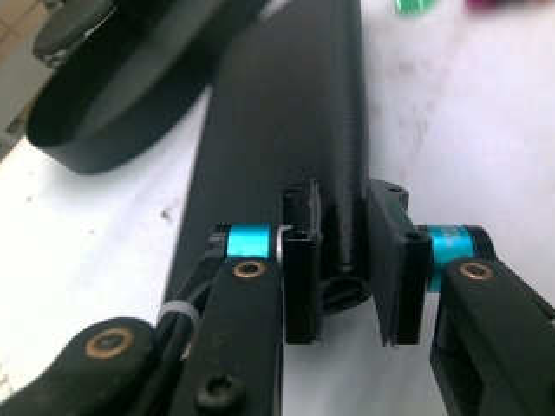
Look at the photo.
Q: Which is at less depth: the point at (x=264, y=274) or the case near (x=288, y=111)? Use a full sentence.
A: Between the case near (x=288, y=111) and the point at (x=264, y=274), the nearer to the camera turns out to be the point at (x=264, y=274).
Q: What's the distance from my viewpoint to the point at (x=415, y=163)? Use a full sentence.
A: The camera sees the point at (x=415, y=163) at a depth of 0.149m.
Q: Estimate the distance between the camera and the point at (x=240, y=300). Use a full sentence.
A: Judging by eye, the point at (x=240, y=300) is 0.065m from the camera.
